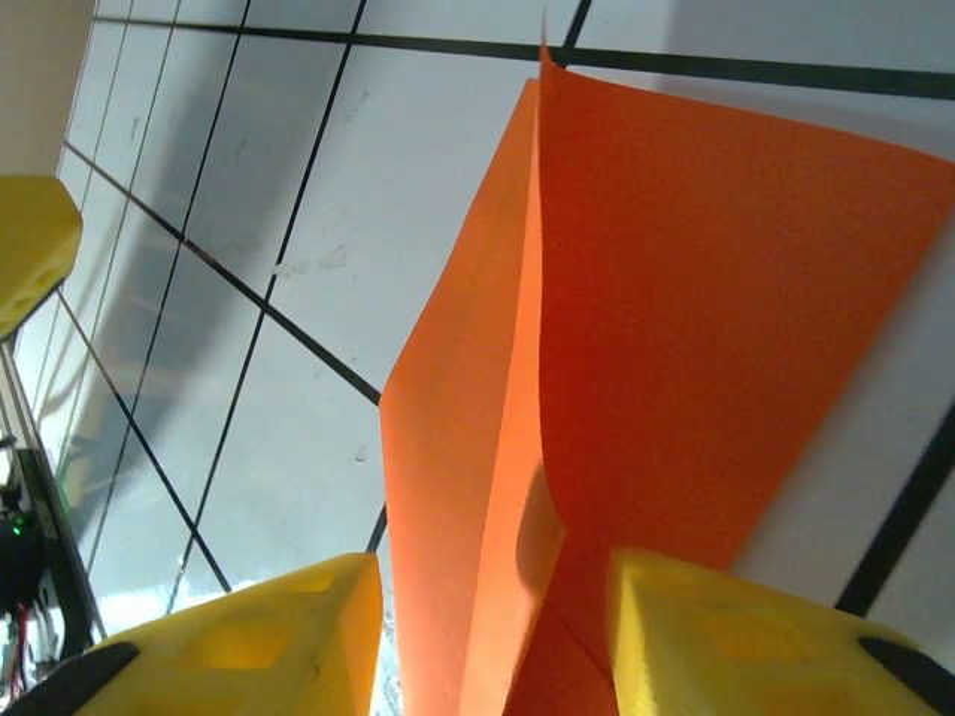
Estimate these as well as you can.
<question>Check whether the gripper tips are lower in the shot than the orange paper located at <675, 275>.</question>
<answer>Yes</answer>
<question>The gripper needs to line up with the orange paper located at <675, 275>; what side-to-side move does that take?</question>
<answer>Right: 3.5 cm</answer>
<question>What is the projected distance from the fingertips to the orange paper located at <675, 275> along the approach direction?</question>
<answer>~3.9 cm</answer>
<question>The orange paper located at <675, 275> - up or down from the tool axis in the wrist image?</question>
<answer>Up</answer>
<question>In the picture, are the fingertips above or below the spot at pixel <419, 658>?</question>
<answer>Above</answer>
